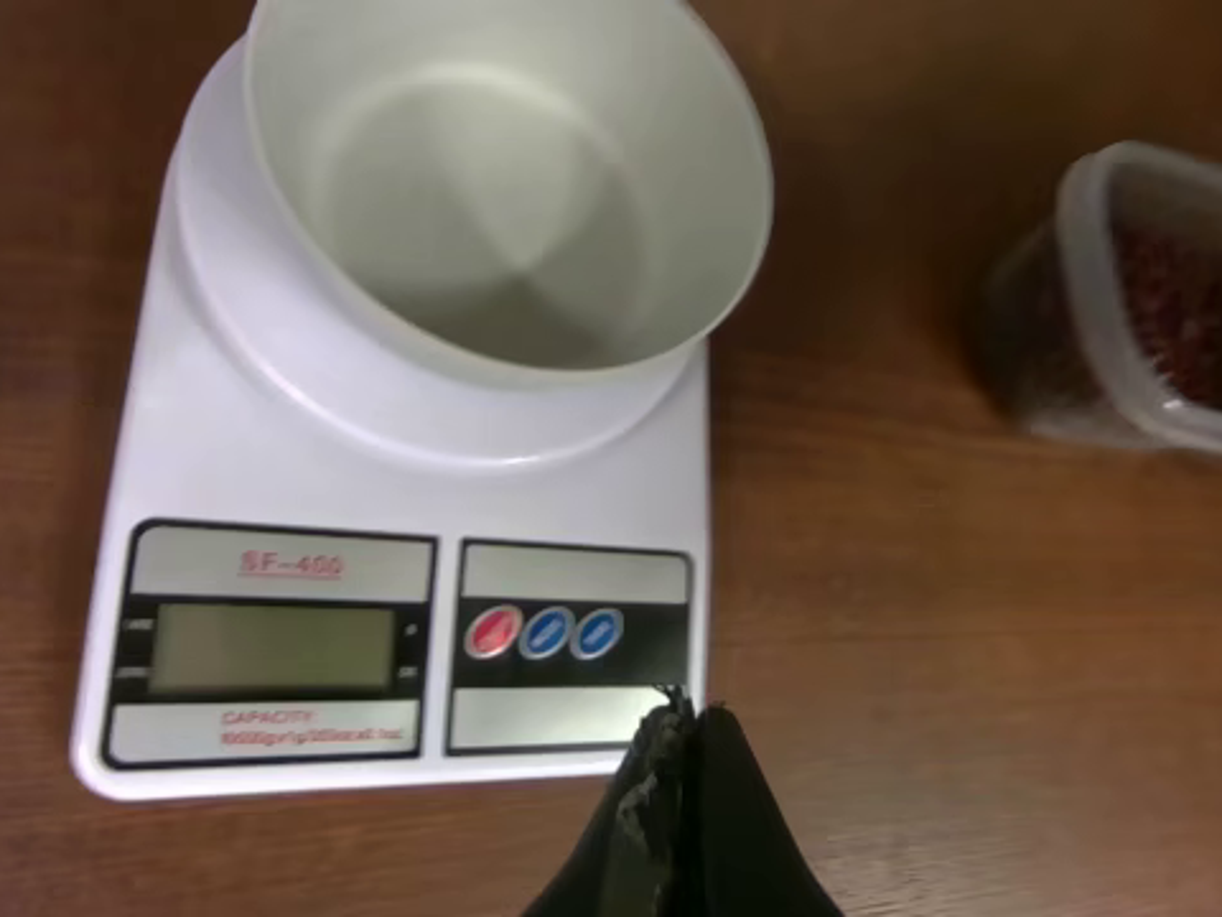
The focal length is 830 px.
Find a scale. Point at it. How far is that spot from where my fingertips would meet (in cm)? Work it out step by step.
Where the fingertips would meet: pixel (697, 753), depth ≈ 9.5 cm
Scale: pixel (395, 610), depth ≈ 21.1 cm
Ahead = object depth − fingertip depth = 21.1 − 9.5 = 11.6 cm
Right of the fingertips ≈ -7.8 cm
Down from the fingertips ≈ 0.4 cm
Distance = √(ahead² + right² + down²) = √(11.6² + (-7.8)² + 0.4²) = 14.0 cm
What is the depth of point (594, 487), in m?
0.239
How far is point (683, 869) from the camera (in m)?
0.061
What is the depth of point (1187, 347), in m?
0.347
